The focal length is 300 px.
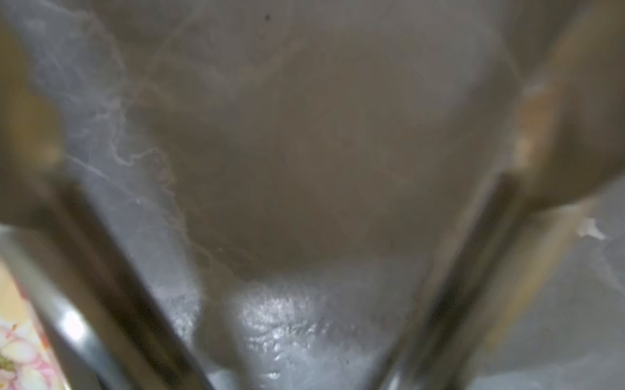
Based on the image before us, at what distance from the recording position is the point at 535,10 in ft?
0.246

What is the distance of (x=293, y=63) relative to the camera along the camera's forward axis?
0.076 m

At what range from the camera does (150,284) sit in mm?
89

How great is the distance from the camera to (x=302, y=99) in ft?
0.256

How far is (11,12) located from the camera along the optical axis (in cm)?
7.3

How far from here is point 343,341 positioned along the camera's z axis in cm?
9.3

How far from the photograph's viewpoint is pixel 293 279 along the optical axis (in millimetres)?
89

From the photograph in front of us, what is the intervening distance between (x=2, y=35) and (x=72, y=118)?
0.022 metres

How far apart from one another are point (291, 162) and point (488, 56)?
51 mm

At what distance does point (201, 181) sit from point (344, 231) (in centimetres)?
4.1

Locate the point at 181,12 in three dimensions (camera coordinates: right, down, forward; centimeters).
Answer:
(-3.1, -3.9, 7.3)

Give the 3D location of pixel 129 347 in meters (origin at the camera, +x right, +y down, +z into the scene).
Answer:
(-0.040, 0.031, 0.062)

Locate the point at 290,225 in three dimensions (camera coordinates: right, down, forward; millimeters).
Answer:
(-6, 8, 85)

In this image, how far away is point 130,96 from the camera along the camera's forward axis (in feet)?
0.253

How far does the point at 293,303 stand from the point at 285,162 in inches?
1.57

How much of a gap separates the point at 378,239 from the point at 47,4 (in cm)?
9.8

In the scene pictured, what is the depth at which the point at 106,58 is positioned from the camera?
75 mm

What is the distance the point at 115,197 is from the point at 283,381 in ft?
0.246
